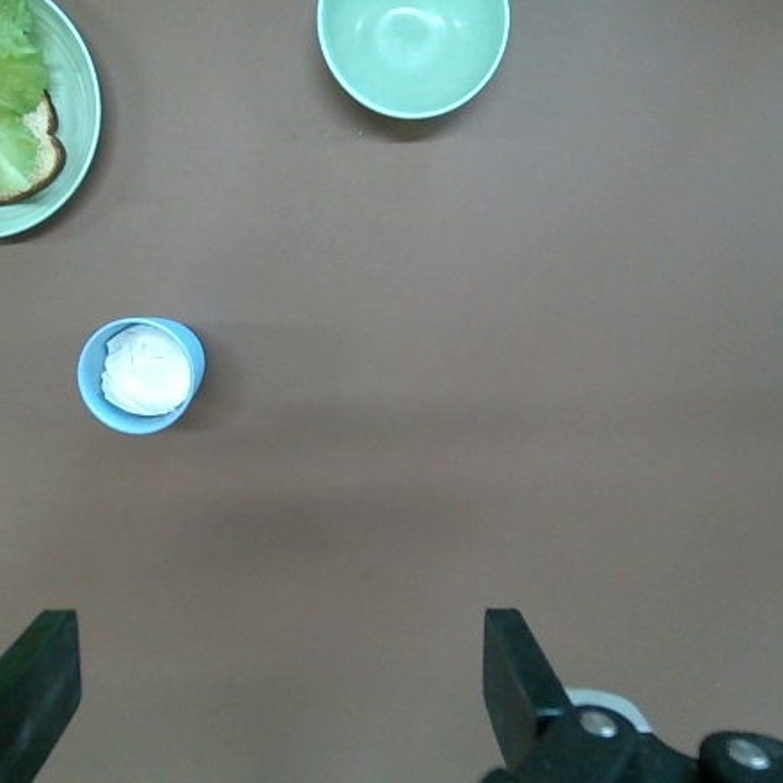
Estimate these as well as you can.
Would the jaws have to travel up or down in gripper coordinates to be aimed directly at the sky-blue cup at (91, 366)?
Up
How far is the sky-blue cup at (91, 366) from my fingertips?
Approx. 35.3 centimetres
